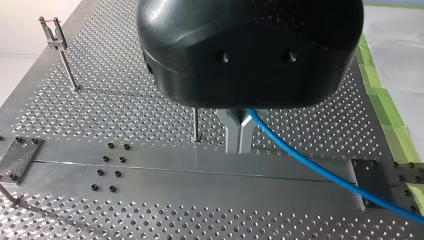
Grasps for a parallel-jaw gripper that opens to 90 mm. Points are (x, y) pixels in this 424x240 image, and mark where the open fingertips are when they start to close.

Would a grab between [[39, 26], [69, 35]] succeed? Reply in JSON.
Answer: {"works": true}

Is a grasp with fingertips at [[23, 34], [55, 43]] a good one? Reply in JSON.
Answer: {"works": false, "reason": "misses"}

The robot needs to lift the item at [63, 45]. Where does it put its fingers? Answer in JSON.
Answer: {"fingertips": [[42, 38], [65, 23]]}

